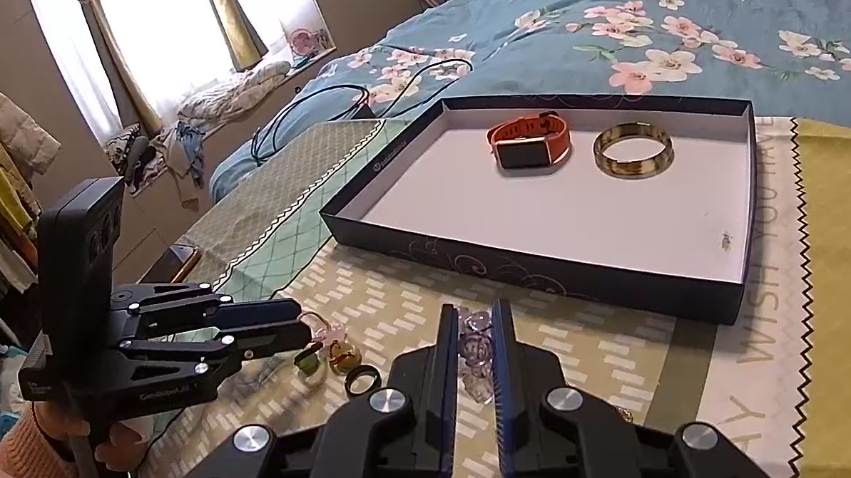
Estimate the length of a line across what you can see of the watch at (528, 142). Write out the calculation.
True span: about 6.3 cm
Edge pixels: (492, 149), (569, 135)
Span in pixels = sqrt((569 - 492)^2 + (149 - 135)^2) = 78 px
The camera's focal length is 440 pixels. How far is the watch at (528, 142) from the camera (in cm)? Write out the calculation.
Distance = focal length * true span / span in pixels = 440 * 6.3 / 78 = 35.5 cm
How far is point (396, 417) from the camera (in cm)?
7.1
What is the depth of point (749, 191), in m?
0.231
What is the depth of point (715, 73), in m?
0.524
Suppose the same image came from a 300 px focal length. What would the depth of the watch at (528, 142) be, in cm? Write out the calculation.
Distance = focal length * true span / span in pixels = 300 * 6.3 / 78 = 24.2 cm
